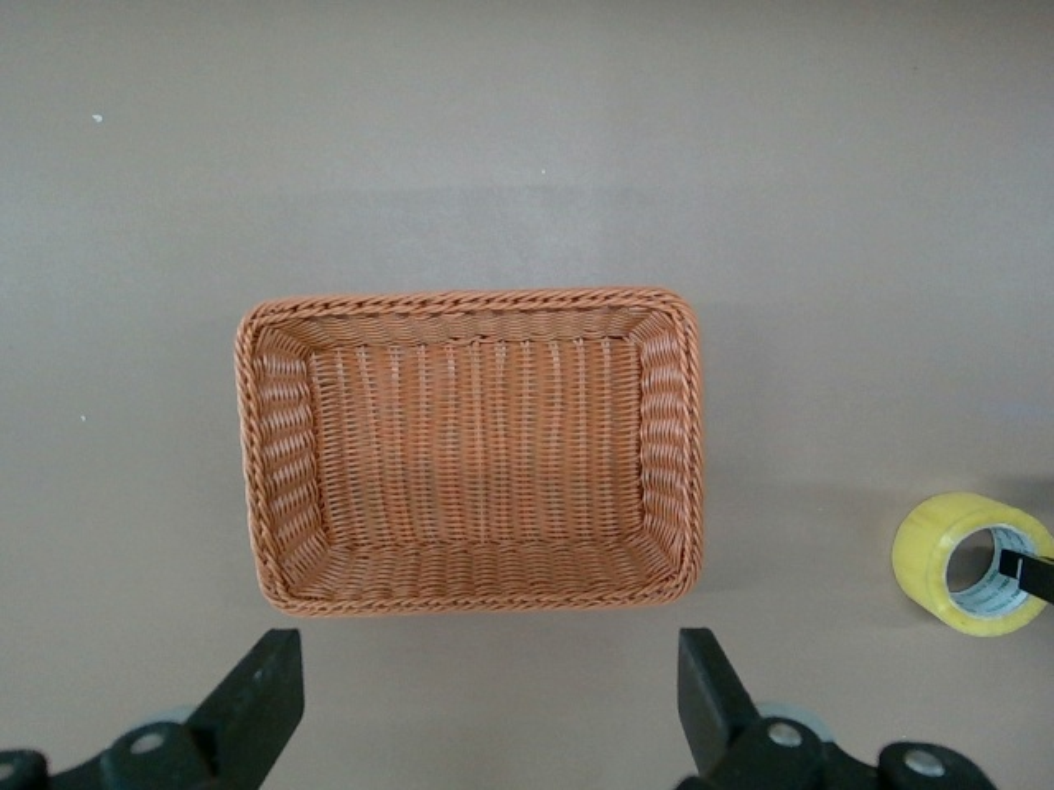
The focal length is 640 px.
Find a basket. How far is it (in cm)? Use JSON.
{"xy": [458, 451], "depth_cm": 53.4}
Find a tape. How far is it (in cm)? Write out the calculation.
Location: (993, 608)
Endpoints: (950, 624), (995, 502)
Apparent span = sqrt((995 - 950)^2 + (624 - 502)^2) = 130 px
Real span ≈ 10.6 cm
Distance from the camera = focal length * real span / apparent span = 640 * 10.6 / 130 = 52.2 cm
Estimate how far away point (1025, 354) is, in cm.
53.9
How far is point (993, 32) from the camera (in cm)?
50.8
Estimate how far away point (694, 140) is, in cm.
51.3
